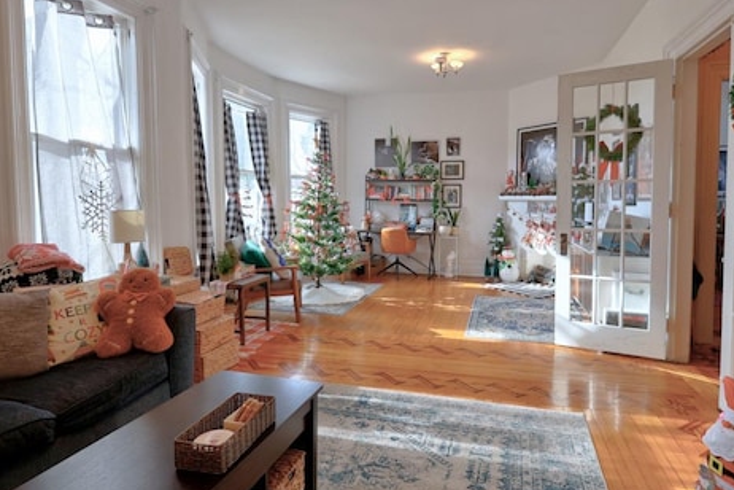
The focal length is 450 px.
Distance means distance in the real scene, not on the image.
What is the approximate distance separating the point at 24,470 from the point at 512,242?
230 inches

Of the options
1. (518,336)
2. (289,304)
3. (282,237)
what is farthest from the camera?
(282,237)

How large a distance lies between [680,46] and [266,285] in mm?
3665

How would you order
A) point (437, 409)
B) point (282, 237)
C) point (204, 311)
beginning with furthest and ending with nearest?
point (282, 237), point (204, 311), point (437, 409)

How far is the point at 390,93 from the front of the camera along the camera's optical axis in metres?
6.76

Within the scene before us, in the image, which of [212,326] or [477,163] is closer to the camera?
[212,326]

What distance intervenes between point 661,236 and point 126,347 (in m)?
3.39

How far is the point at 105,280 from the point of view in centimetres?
242

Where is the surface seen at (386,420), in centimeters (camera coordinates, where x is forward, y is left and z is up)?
(241, -11, -92)

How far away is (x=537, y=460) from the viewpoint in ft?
6.64

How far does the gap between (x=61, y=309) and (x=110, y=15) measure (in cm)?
209

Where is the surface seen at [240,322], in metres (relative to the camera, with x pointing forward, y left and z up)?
(3.76, 1.02, -0.62)

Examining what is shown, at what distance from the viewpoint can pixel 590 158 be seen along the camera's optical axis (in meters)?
3.30

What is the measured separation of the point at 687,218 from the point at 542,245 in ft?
9.36

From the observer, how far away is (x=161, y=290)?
238cm

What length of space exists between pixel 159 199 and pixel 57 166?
28.4 inches

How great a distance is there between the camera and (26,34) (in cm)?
249

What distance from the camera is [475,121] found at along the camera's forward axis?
6.55 m

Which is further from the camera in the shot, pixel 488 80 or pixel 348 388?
pixel 488 80

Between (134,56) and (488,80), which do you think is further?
(488,80)

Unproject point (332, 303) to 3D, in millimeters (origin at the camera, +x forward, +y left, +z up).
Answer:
(5105, 367, -639)

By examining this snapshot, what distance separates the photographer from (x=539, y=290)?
5512 mm

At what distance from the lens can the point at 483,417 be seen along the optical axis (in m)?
2.43
